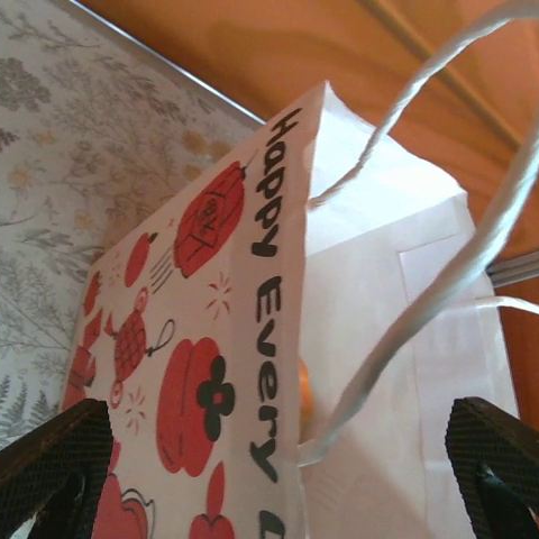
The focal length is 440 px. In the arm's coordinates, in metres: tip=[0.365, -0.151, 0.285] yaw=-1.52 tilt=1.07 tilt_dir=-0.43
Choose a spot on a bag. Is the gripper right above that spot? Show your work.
Bag: at (239, 338)
Where the gripper would land: (11, 451)
Offset right in the picture ≈ 0.024 m
Offset up in the picture ≈ 0.033 m
Picture right, in the arm's axes = (cos(yaw), sin(yaw)) = (cos(-1.52), sin(-1.52)) = (0.051, -0.999)
Picture up, in the arm's axes = (-sin(yaw), cos(yaw)) = (0.999, 0.051)
Move = offset right · picture right + offset up · picture up = 0.024 · (0.051, -0.999) + 0.033 · (0.999, 0.051) = (0.034, -0.022) m
New position = tip + move = (0.365, -0.151) + (0.034, -0.022) = (0.399, -0.173) m
Length of the move = √(0.034² + (-0.022)²) = 0.040 m
Lined up (within 0.02 m)? 0.040 ≥ 0.02, so no
